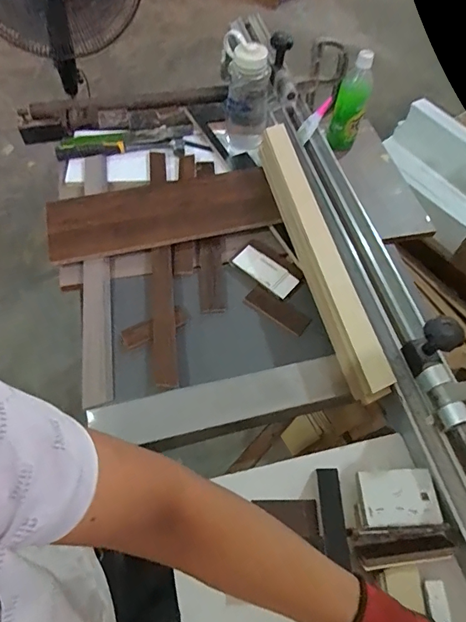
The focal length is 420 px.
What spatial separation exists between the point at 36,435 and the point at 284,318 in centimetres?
55.8

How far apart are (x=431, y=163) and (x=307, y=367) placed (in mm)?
1452

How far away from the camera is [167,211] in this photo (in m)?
0.820

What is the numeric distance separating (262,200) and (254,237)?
0.079 m

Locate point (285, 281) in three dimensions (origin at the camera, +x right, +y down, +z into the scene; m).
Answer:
(0.095, -0.054, 0.758)

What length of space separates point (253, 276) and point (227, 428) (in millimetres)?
279

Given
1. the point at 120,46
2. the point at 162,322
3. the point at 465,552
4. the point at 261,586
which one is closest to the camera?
the point at 261,586

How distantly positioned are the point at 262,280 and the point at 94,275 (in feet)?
1.008

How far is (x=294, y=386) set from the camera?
2.093ft

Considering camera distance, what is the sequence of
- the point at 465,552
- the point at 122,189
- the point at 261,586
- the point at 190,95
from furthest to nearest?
1. the point at 190,95
2. the point at 122,189
3. the point at 465,552
4. the point at 261,586

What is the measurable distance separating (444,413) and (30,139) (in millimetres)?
1127

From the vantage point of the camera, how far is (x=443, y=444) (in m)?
0.545

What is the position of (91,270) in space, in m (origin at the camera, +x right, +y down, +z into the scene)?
(-0.261, -0.075, 0.771)

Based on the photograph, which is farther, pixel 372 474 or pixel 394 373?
pixel 394 373

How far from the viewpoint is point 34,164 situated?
215.2cm

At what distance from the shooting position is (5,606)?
0.674 feet

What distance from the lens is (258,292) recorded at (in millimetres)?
762

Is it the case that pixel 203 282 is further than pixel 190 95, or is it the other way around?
pixel 190 95

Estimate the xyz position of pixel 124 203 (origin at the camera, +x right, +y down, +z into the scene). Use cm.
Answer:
(-21.8, -21.5, 84.2)

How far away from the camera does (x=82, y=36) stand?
1.091 m

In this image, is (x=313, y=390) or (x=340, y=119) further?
(x=340, y=119)

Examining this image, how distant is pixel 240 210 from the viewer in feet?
2.709

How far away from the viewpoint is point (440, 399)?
1.765 feet
